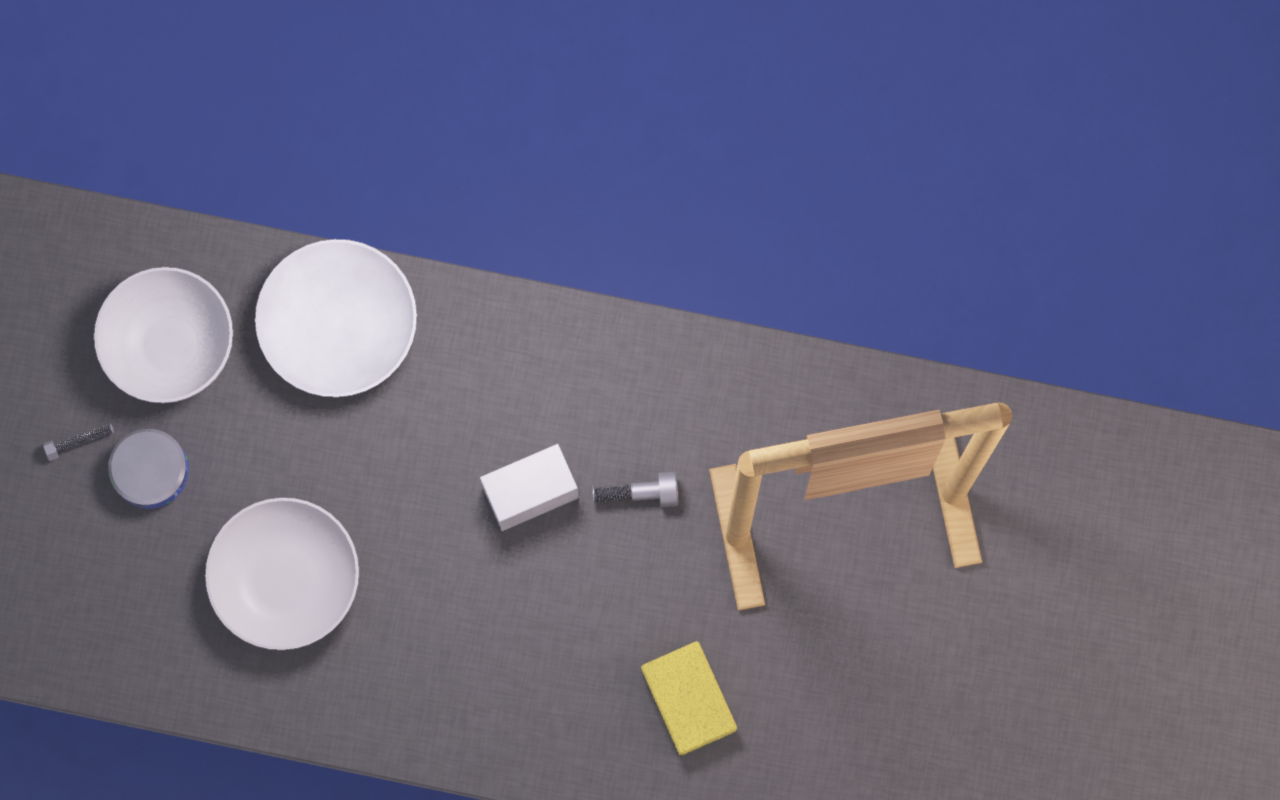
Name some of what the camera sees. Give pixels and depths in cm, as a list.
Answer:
- sponge (689, 698): 345.5 cm
- can (148, 468): 349.6 cm

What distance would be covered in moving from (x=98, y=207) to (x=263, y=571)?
1.508 feet

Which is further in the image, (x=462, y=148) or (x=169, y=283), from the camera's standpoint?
(x=462, y=148)

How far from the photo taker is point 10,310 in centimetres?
356.6

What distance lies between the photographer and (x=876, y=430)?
3.045 m

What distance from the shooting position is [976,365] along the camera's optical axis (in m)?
4.263

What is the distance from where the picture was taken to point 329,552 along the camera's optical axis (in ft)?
11.492

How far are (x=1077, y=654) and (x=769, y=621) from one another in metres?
0.340

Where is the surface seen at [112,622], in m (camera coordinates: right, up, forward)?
(-0.581, -0.245, 3.498)

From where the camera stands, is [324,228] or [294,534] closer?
[294,534]

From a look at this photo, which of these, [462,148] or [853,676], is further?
[462,148]

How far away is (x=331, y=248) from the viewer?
139.28 inches

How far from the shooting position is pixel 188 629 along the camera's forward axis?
3496 millimetres

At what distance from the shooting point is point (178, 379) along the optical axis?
3.545 m

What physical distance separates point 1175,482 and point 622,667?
648 millimetres

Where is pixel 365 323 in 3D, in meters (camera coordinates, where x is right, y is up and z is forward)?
(-0.308, 0.086, 3.559)

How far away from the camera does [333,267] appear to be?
11.668 ft

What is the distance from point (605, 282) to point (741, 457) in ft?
4.125
